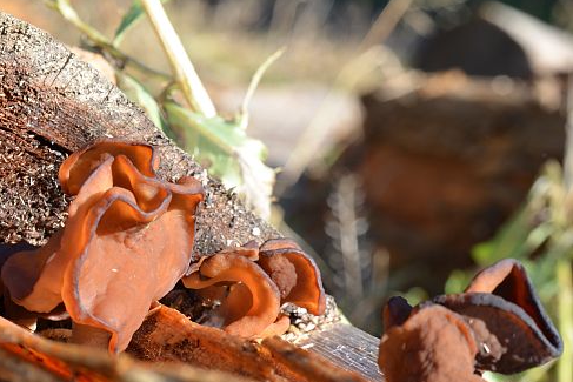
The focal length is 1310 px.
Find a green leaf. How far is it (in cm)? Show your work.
Pixel: (226, 154)
Edge pixels: (167, 101), (271, 195)
Apparent size = sqrt((271 - 167)^2 + (195 - 101)^2) = 140 px
Actual size ≈ 5.4 cm
Distance = focal length * actual size / apparent size = 1310 * 5.4 / 140 = 50.5 cm
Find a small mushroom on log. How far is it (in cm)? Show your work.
Pixel: (108, 245)
Edge pixels: (73, 339), (153, 158)
Apparent size = sqrt((153 - 73)^2 + (339 - 158)^2) = 198 px
Actual size ≈ 5.7 cm
Distance = focal length * actual size / apparent size = 1310 * 5.7 / 198 = 37.7 cm
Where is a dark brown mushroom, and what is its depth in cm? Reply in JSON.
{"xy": [444, 368], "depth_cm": 35.2}
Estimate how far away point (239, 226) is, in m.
0.44
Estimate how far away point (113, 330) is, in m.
0.37
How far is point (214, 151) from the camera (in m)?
0.51
